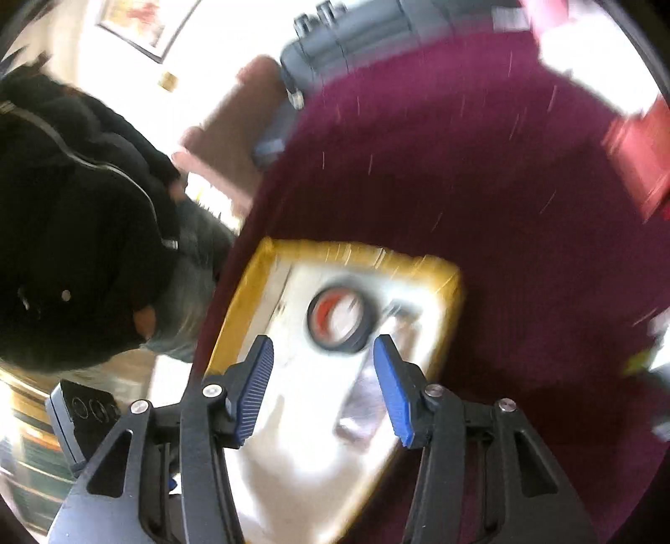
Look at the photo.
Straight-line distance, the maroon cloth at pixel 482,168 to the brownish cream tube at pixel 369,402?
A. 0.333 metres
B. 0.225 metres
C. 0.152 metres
B.
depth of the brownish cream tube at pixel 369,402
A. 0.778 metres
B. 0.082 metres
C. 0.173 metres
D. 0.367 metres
C.
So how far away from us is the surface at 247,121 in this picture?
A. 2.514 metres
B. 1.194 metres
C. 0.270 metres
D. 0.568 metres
B.
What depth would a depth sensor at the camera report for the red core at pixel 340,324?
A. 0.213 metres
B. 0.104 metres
A.
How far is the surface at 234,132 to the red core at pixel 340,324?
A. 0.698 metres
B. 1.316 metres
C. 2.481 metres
B.
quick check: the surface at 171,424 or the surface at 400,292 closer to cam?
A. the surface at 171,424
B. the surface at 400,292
A.
